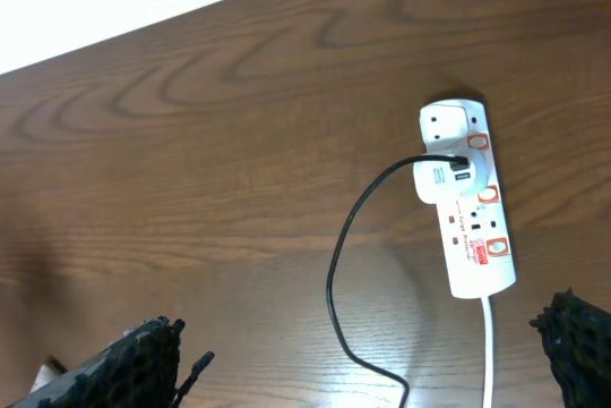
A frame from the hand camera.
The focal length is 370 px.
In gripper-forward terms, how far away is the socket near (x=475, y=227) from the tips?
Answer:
26.0 cm from the fingertips.
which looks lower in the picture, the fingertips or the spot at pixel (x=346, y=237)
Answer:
In the picture, the fingertips appear lower than the spot at pixel (x=346, y=237).
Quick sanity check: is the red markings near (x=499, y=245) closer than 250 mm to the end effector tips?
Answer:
nope
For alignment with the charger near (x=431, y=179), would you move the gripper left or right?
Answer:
That's right.
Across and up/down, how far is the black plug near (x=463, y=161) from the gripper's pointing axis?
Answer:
It's 10.8 cm right and 3.8 cm down.
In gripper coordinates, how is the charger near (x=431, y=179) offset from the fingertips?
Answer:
Move 8.0 cm right, 5.8 cm down and 26.5 cm forward.
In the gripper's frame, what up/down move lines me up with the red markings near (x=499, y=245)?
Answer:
Move the gripper 12.3 cm down.
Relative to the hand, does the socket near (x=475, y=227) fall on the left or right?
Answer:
The answer is right.
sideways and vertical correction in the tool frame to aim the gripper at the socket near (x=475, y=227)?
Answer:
The sideways and vertical offset from the gripper's axis to the socket near (x=475, y=227) is 12.9 cm right and 10.8 cm down.
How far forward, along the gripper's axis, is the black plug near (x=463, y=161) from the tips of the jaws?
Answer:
Estimated 26.1 cm.
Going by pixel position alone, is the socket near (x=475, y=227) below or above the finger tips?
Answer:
In the photo, the socket near (x=475, y=227) is above the finger tips.
